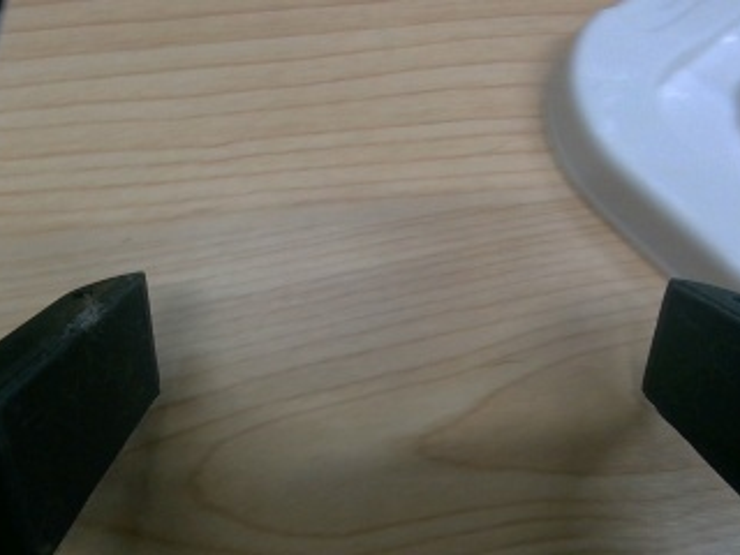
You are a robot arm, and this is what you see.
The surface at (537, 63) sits 0.14 m from the camera.
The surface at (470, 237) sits 0.12 m from the camera.
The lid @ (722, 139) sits 0.12 m from the camera.
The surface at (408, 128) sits 0.13 m from the camera.
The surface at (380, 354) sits 0.11 m from the camera.
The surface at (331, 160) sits 0.12 m from the camera.
